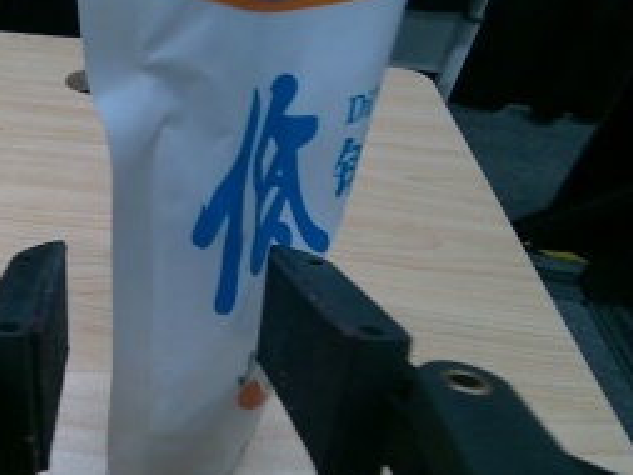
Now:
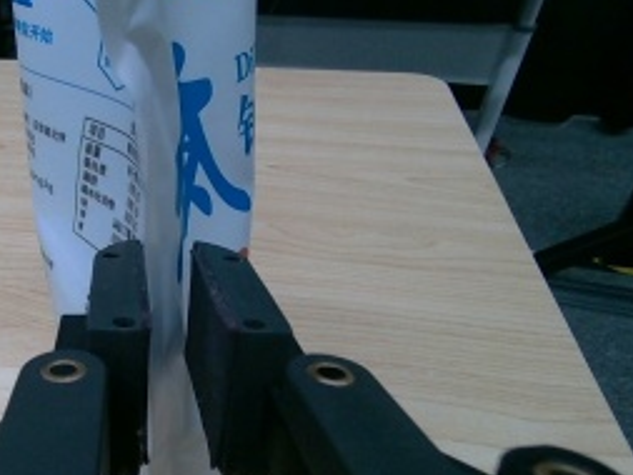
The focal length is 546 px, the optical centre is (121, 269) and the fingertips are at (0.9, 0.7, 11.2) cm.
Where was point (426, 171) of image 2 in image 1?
[424, 170]
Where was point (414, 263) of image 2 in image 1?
[423, 264]
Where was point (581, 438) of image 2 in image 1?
[590, 438]
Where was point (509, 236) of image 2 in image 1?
[506, 238]
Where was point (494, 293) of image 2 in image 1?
[499, 296]
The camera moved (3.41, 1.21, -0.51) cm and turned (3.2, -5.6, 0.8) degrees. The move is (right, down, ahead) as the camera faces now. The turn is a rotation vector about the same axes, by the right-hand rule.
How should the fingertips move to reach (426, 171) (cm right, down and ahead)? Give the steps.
In image 1: (424, 170)
Lens distortion: small
With the camera's turn undone = (424, 170) rotated by (-3.2, 5.6, -0.8) degrees = (494, 191)
Parallax in x = 494 - 426 = 68 px
Pixels from centre = 494 - 121 = 373 px
Depth = (focal length * move right - pixels from centre * move ahead) / parallax = (546 * 3.41 - 373 * (-0.51)) / 68 = (1861.86 - (-190.23)) / 68 = 2052.09 / 68 = 30.2 cm
Right of the camera: about 17.1 cm
Down from the camera: about -5.5 cm
Offset = (right, down, depth) - fingertips = (17.1, -5.5, 30.2) - (0.9, 0.7, 11.2) = (16.2, -6.2, 19.0) cm
Between the fingers? no
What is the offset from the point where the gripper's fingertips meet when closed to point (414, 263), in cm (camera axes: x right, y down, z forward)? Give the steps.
In image 1: (423, 264)
Lens distortion: small
With the camera's turn undone = (423, 264) rotated by (-3.2, 5.6, -0.8) degrees = (497, 290)
Parallax in x = 497 - 414 = 83 px
Pixels from centre = 497 - 121 = 376 px
Depth = (focal length * move right - pixels from centre * move ahead) / parallax = (546 * 3.41 - 376 * (-0.51)) / 83 = (1861.86 - (-191.76)) / 83 = 2053.62 / 83 = 24.7 cm
Right of the camera = (x - centre x) * depth / focal length = (414 - 121) * 24.7 / 546 = 13.3 cm
Down from the camera = (y - centre y) * depth / focal length = (263 - 269) * 24.7 / 546 = -0.3 cm
Offset = (right, down, depth) - fingertips = (13.3, -0.3, 24.7) - (0.9, 0.7, 11.2) = (12.4, -1.0, 13.5) cm
Between the fingers? no
